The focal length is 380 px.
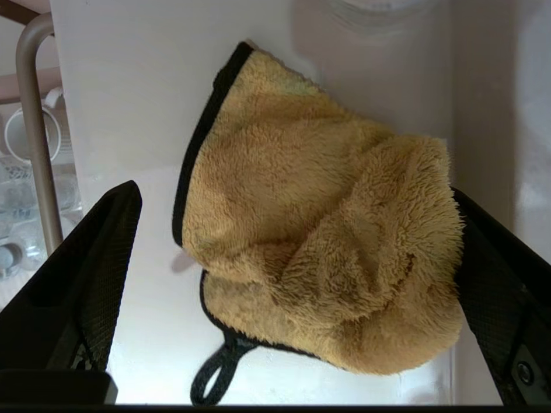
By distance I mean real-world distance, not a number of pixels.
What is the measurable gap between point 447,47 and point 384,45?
30 millimetres

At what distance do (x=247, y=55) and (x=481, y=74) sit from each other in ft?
0.355

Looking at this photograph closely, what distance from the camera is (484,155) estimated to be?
166 millimetres

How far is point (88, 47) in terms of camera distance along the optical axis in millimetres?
222

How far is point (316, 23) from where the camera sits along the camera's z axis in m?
0.203

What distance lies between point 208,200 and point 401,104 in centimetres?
11.1

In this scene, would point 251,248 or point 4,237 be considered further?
point 4,237

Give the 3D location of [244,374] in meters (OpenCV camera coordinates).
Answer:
(-0.020, 0.104, 0.234)

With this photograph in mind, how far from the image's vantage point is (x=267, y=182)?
0.186 meters

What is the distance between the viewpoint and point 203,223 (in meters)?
0.197

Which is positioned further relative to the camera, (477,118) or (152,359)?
(152,359)

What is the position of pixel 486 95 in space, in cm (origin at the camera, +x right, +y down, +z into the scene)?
(8.5, -4.5, 16.2)

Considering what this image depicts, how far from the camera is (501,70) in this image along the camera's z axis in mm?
151

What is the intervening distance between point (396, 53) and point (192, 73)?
109 millimetres

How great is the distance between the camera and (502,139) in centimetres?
15.3

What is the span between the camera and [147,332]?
239 millimetres

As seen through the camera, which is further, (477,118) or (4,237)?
(4,237)
